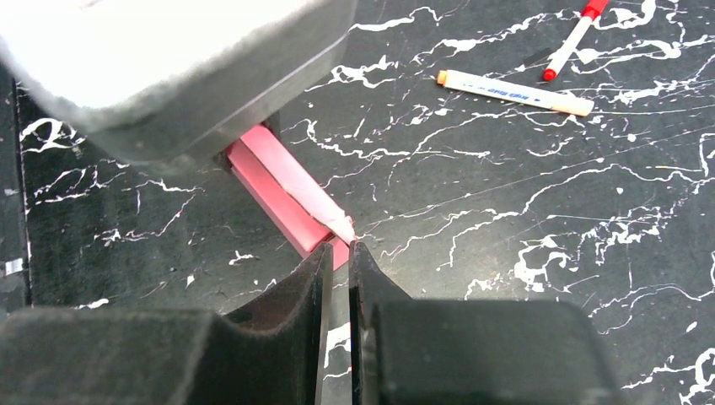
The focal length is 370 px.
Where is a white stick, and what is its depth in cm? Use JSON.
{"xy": [458, 80], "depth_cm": 28.3}
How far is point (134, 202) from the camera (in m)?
0.25
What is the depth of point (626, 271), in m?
0.26
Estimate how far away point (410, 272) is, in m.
0.25
